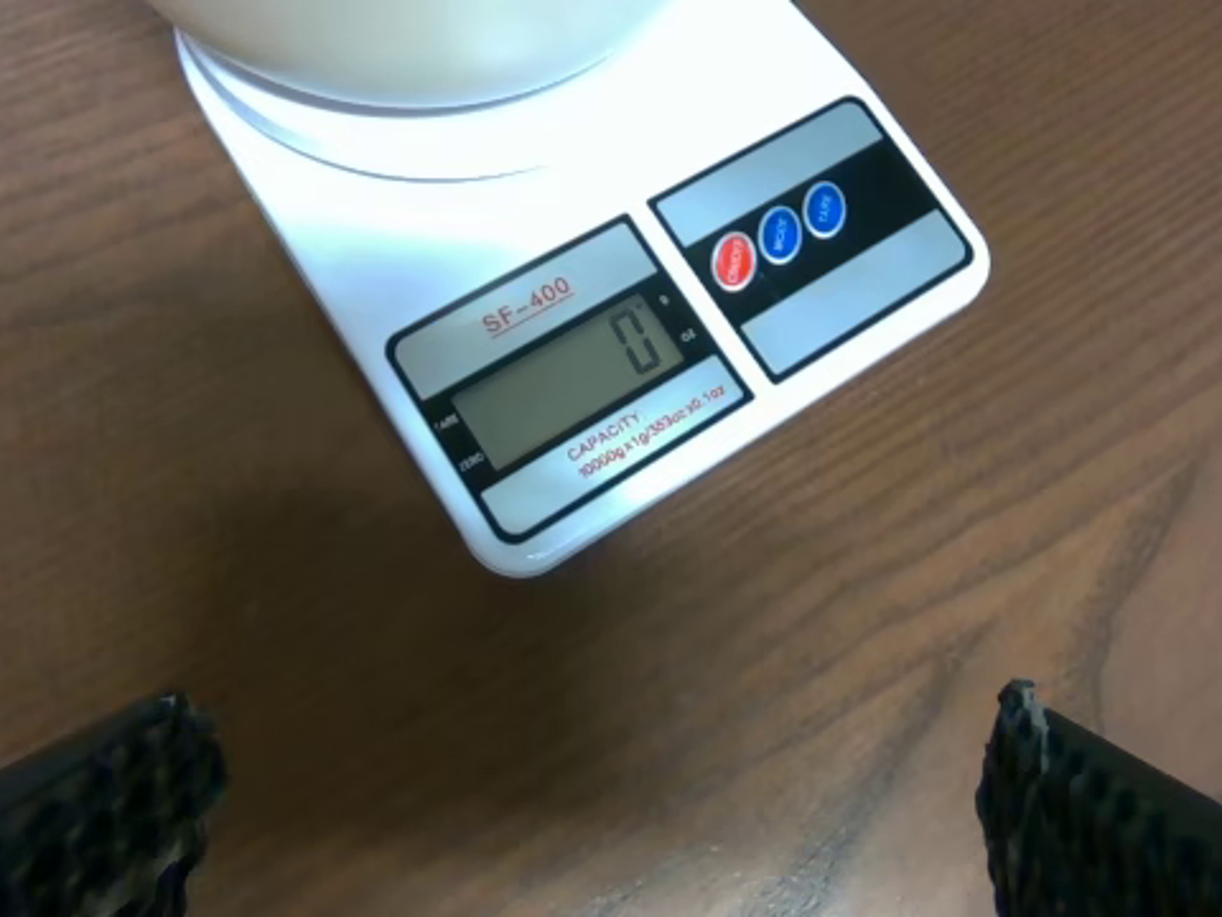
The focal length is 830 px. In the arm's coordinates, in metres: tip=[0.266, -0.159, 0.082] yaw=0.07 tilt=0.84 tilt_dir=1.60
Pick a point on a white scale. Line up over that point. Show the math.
White scale: at (619, 255)
Going straight down, the gripper lands at: (582, 771)
Error right in the picture ≈ 0.007 m
Error up in the picture ≈ 0.116 m
Picture right, in the arm's axes = (cos(yaw), sin(yaw)) = (cos(0.07), sin(0.07)) = (0.998, 0.070)
Picture up, in the arm's axes = (-sin(yaw), cos(yaw)) = (-0.070, 0.998)
Move = error right × picture right + error up × picture up = 0.007 × (0.998, 0.070) + 0.116 × (-0.070, 0.998) = (-0.001, 0.116) m
Goal = tip + move = (0.266, -0.159) + (-0.001, 0.116) = (0.265, -0.043) m
Distance to move = √((-0.001)² + 0.116²) = 0.116 m
Lined up before the move (within 0.02 m)? 0.116 ≥ 0.02, so no
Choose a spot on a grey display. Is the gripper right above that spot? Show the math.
Grey display: at (604, 357)
Going straight down, the gripper lands at: (582, 771)
Error right in the picture ≈ 0.003 m
Error up in the picture ≈ 0.089 m
Picture right, in the arm's axes = (cos(yaw), sin(yaw)) = (cos(0.07), sin(0.07)) = (0.998, 0.070)
Picture up, in the arm's axes = (-sin(yaw), cos(yaw)) = (-0.070, 0.998)
Move = error right × picture right + error up × picture up = 0.003 × (0.998, 0.070) + 0.089 × (-0.070, 0.998) = (-0.003, 0.089) m
Goal = tip + move = (0.266, -0.159) + (-0.003, 0.089) = (0.263, -0.070) m
Distance to move = √((-0.003)² + 0.089²) = 0.089 m
Lined up (within 0.02 m)? 0.089 ≥ 0.02, so no
